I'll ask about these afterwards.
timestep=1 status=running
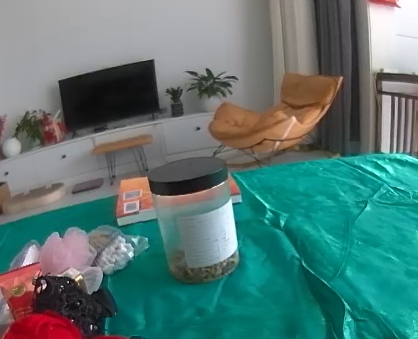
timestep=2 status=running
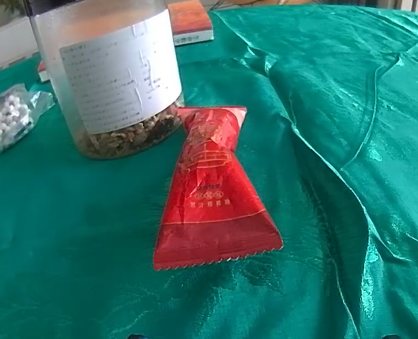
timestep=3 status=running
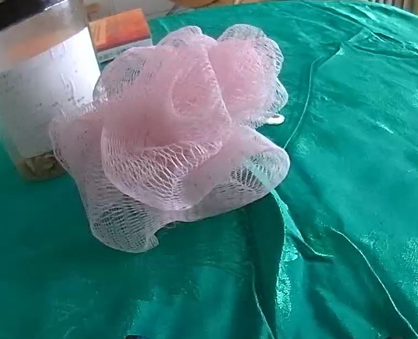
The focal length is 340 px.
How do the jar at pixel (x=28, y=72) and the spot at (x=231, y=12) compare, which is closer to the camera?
the jar at pixel (x=28, y=72)
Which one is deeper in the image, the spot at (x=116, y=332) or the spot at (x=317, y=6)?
the spot at (x=317, y=6)
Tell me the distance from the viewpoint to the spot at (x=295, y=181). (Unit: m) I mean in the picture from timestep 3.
0.16m
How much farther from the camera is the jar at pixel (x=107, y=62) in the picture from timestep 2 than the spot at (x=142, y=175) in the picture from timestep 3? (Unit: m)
0.05m
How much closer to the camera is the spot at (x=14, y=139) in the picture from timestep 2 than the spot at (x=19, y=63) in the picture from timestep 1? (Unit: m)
2.64m
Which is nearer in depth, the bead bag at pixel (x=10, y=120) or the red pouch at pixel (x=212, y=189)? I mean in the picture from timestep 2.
the red pouch
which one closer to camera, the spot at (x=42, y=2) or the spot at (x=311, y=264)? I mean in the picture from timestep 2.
the spot at (x=311, y=264)
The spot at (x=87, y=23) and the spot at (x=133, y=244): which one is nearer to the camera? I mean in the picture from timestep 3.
the spot at (x=133, y=244)
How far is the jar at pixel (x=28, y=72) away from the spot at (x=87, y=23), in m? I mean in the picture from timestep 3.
0.05m
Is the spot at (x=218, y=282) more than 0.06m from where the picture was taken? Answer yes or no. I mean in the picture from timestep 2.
yes
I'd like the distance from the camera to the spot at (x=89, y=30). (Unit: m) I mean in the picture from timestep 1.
2.93m
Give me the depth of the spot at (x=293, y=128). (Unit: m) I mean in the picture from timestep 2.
0.19m
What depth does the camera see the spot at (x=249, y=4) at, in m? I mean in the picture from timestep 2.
1.67m
